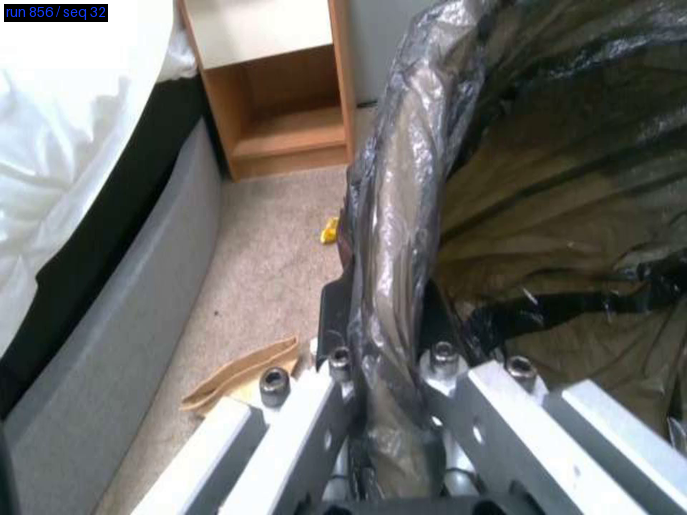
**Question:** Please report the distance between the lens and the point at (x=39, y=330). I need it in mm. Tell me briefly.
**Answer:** Roughly 506 mm from the viewpoint.

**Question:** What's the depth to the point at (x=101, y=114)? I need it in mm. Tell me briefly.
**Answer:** Around 564 mm.

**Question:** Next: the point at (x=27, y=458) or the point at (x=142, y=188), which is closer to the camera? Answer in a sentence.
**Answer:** The point at (x=27, y=458) is the nearer one.

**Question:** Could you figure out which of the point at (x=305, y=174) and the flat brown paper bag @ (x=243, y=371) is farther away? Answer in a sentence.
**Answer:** The point at (x=305, y=174) is more distant.

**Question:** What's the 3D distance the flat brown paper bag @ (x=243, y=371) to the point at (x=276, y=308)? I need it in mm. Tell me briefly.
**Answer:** Roughly 145 mm in a straight line.

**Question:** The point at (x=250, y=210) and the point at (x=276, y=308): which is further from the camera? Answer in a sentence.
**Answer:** The farther one is the point at (x=250, y=210).

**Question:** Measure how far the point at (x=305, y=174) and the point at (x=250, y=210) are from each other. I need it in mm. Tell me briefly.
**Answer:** Roughly 201 mm.

